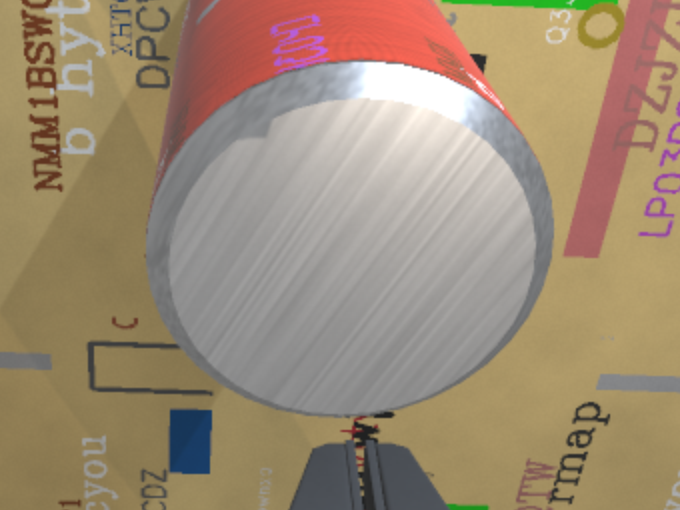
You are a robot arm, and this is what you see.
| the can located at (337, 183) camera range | 14.2 cm |
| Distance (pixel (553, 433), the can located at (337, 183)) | 21.8 cm |
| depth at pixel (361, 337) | 15.6 cm |
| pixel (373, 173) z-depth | 14.1 cm |
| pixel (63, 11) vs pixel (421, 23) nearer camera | pixel (421, 23) |
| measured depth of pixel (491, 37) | 26.0 cm |
